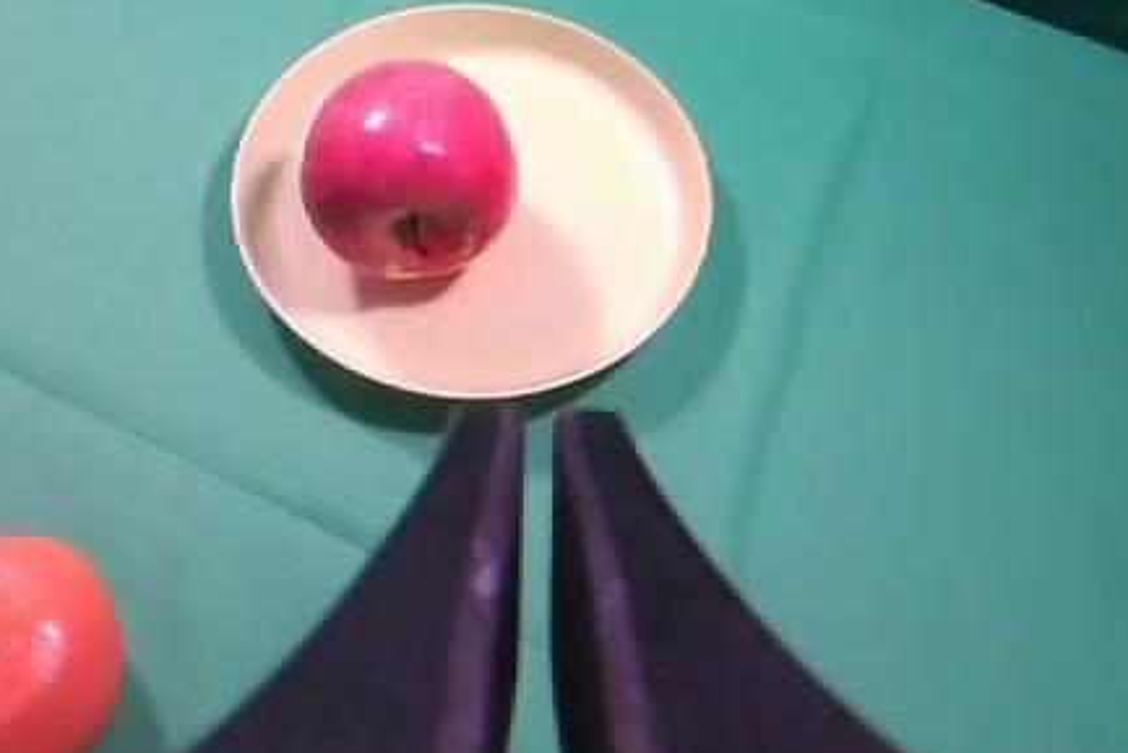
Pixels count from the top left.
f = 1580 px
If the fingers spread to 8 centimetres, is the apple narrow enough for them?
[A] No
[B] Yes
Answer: B
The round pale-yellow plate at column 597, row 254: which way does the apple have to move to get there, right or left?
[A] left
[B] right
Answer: B
